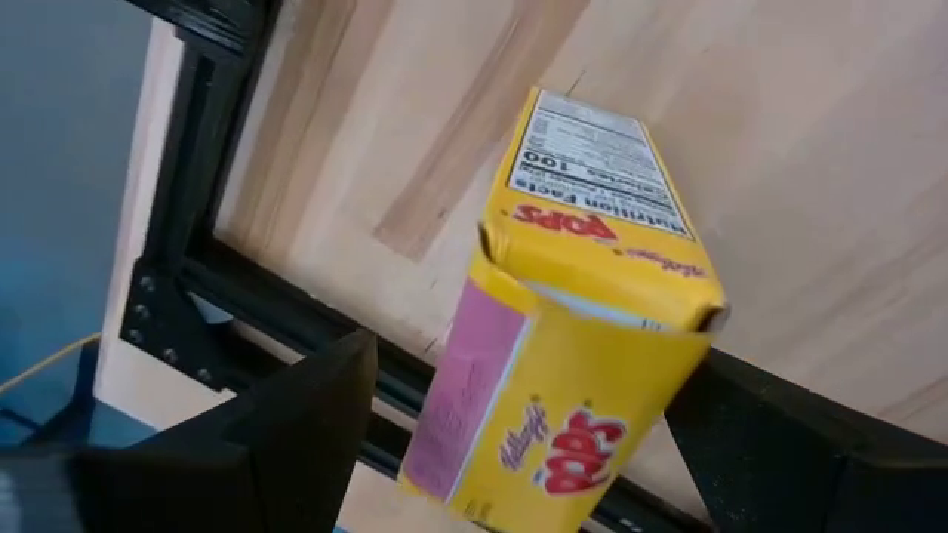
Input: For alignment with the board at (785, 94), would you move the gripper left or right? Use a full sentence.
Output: To reach the board at (785, 94), the hand has to go right.
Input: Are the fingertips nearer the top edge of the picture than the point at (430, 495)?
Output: Yes.
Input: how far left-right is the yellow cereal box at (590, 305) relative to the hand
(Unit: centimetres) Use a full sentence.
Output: Laterally, the yellow cereal box lies away from the gripper tips by 0.6 cm to the right.
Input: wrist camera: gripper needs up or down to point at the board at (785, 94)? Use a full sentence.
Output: In my own camera frame, to point at the board at (785, 94) I have to go up.
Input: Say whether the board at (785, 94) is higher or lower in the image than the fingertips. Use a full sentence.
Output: The board at (785, 94) is higher in the image.
